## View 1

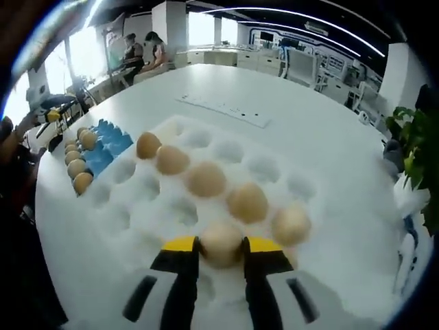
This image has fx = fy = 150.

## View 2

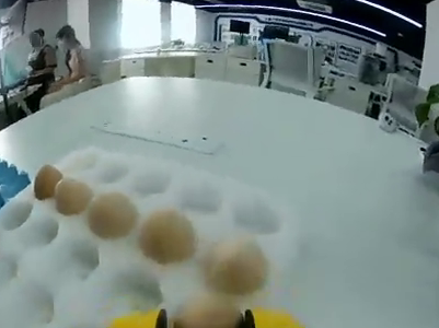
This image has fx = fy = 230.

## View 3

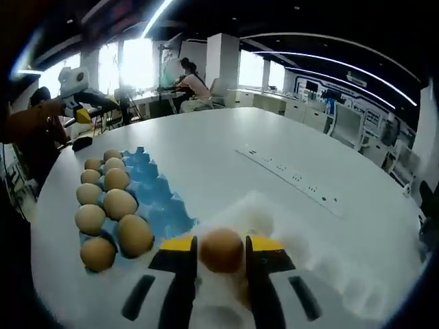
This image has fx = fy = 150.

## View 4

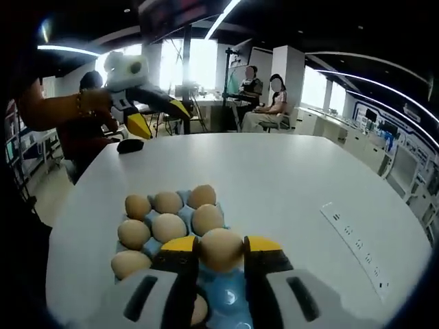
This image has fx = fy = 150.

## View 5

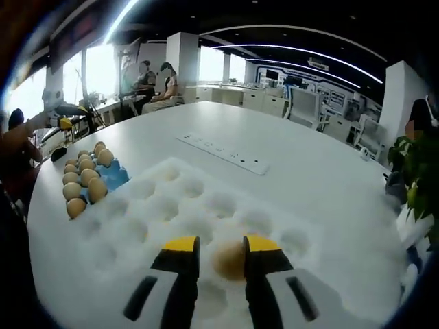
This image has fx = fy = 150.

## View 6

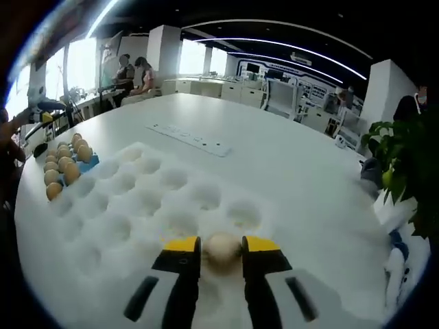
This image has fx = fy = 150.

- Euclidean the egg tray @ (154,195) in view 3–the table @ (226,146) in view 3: 0.235 m
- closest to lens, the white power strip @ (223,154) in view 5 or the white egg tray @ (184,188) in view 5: The white egg tray
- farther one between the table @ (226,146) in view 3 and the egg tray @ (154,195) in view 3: The table
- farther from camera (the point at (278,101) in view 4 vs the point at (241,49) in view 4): The point at (278,101) in view 4
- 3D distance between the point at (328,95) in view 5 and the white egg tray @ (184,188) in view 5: 8.763 m
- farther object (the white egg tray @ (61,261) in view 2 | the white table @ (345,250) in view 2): The white table
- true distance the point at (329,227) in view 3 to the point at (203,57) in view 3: 5.059 m
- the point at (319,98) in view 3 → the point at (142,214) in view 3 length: 6.872 m
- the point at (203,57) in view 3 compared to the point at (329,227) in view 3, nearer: The point at (329,227) in view 3
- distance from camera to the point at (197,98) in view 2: 0.632 m
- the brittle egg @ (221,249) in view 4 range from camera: 0.096 m
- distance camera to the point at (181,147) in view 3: 0.352 m
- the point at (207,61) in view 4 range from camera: 3.380 m
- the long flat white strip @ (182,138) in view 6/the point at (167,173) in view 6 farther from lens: The long flat white strip @ (182,138) in view 6
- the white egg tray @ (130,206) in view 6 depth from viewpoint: 0.142 m
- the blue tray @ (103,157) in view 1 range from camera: 0.190 m
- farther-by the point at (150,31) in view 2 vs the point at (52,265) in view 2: 5.246 m
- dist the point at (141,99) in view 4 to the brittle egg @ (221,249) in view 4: 0.273 m
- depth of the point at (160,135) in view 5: 0.435 m
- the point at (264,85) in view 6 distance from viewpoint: 2.054 m
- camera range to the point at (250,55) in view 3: 4.500 m
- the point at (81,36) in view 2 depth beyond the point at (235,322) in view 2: 3.081 m
